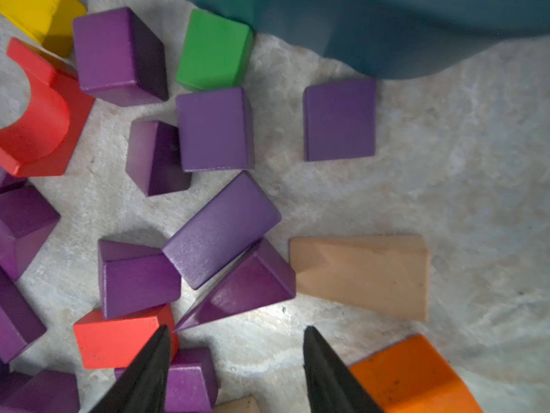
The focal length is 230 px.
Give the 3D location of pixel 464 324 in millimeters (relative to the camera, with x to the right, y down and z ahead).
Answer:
(91, 54, 129)

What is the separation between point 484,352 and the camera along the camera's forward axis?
0.428 ft

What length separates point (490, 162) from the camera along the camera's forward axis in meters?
0.118

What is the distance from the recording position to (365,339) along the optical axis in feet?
0.428

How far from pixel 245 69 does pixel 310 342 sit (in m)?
0.115

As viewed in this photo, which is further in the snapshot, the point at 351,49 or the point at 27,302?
the point at 27,302

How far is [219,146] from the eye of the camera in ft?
0.326

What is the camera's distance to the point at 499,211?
0.121 meters

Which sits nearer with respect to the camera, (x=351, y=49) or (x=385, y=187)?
(x=351, y=49)

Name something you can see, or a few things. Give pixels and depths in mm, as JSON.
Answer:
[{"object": "counter", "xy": [462, 179], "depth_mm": 119}, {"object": "long purple brick", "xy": [221, 228], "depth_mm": 113}, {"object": "orange block", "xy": [408, 374], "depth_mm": 118}, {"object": "purple wedge brick", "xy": [241, 285], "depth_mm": 111}, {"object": "red block", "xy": [115, 339], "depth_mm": 125}]

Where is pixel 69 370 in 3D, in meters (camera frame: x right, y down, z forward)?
(-0.142, 0.106, 0.141)

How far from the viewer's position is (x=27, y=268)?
0.433ft

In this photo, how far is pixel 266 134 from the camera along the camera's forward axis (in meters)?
0.117

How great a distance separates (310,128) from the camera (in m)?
0.110

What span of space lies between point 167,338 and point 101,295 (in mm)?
62

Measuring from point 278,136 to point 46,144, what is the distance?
0.421 ft

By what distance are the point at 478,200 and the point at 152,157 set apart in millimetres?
148
